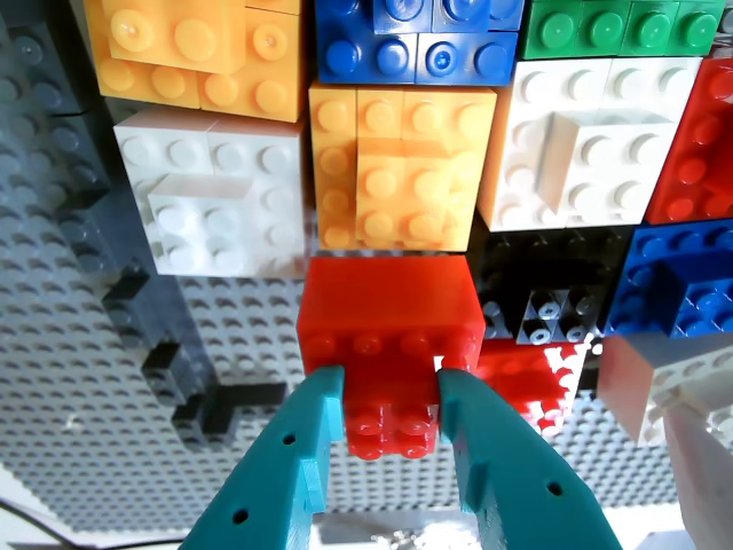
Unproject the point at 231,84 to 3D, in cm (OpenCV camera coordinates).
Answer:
(-1.8, -3.3, 6.6)

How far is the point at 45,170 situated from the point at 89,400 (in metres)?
0.090

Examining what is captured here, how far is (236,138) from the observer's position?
72 mm

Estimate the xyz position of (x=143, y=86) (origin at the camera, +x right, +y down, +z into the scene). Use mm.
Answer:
(-32, -33, 67)

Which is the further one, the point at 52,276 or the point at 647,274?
the point at 52,276

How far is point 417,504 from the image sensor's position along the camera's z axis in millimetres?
221

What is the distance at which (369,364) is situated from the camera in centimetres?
7.8

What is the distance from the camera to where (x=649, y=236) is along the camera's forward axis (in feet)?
0.299

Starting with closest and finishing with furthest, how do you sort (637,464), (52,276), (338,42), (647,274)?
(338,42)
(647,274)
(52,276)
(637,464)

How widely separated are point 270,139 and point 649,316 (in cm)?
9.4

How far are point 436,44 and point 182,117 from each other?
0.044 m

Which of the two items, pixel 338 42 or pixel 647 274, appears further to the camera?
pixel 647 274

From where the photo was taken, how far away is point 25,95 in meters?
0.089

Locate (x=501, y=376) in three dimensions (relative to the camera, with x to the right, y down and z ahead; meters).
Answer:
(0.038, 0.019, 0.110)

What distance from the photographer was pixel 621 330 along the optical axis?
105 mm

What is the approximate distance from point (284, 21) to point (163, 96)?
22mm

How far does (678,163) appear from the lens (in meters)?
0.081

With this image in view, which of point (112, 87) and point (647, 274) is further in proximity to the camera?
point (647, 274)

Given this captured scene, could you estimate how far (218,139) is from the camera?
73 millimetres

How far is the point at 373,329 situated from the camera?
73mm

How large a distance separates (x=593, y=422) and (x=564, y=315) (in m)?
0.107

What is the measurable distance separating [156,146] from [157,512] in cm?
20.4

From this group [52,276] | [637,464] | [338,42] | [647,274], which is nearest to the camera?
[338,42]
